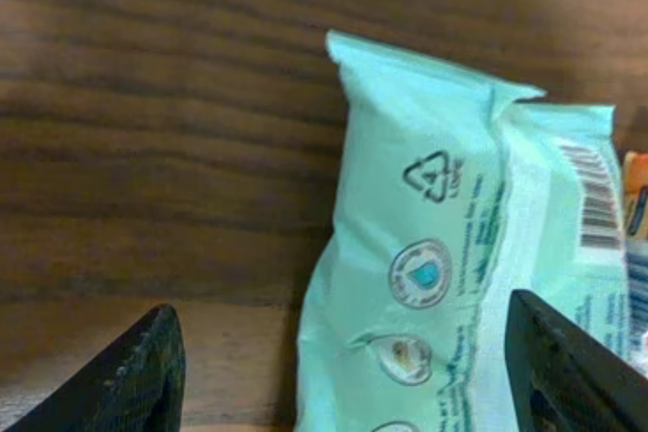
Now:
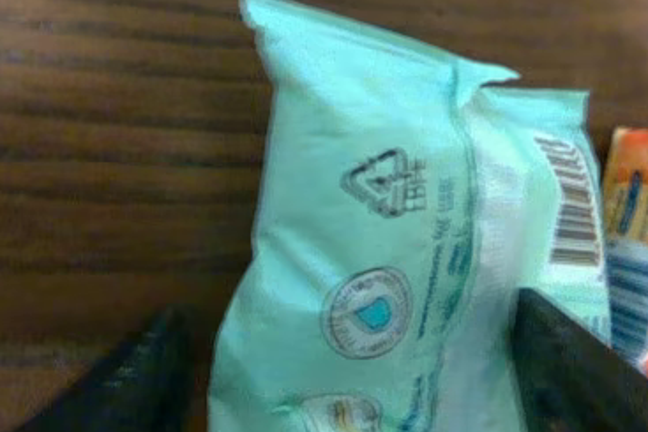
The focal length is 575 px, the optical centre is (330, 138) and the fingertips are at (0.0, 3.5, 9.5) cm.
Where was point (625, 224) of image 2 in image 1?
[635, 228]
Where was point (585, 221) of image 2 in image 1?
[606, 212]
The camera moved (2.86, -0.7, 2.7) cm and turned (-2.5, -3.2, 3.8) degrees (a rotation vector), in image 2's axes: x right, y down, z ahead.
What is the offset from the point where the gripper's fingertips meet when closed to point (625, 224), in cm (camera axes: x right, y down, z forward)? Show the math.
Match in image 1: (635, 228)
Lens distortion: small
Corrected for the turn = (635, 228) rotated by (2.5, 3.2, -3.8) degrees = (680, 183)
Disparity in x = 680 − 625 = 55 px
Pixels from centre = 680 − 330 = 350 px
Depth = (focal length × move right − pixels from centre × move ahead) / disparity = (575 × 2.86 − 350 × 2.7) / 55 = (1644.5 − 945) / 55 = 699.5 / 55 = 12.7 cm
Right of the camera = (x − centre x) × depth / focal length = (625 − 330) × 12.7 / 575 = 6.5 cm
Down from the camera = (y − centre y) × depth / focal length = (224 − 138) × 12.7 / 575 = 1.9 cm
Offset = (right, down, depth) − fingertips = (6.5, 1.9, 12.7) − (0.0, 3.5, 9.5) = (6.5, -1.6, 3.2) cm
If I closed now, would that point be between the fingertips? no
